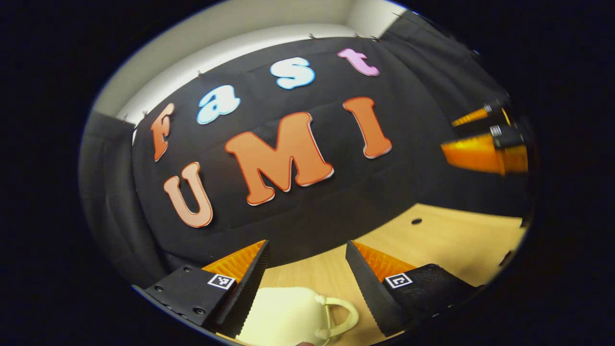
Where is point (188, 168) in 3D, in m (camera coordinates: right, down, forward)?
(-0.588, -0.041, 0.596)

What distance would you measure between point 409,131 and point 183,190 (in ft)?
4.05

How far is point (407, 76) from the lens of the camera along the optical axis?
589mm

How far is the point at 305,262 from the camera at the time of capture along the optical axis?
0.67 m

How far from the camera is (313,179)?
0.66 metres

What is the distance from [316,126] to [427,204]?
83.3 cm

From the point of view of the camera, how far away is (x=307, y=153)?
0.64 meters

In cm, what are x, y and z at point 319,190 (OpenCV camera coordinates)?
(5.7, 7.1, 66.5)

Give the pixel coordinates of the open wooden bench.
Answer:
(446, 240)

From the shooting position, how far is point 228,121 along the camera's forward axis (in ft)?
1.94

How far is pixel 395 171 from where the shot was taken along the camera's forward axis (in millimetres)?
682

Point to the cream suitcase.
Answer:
(283, 315)

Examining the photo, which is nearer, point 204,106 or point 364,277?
point 364,277

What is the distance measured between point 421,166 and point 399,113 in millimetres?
353

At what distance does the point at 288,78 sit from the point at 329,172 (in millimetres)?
550

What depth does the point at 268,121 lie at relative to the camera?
0.61 m

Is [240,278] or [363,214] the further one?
[363,214]

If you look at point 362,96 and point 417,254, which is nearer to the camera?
point 417,254

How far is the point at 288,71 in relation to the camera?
0.59 m
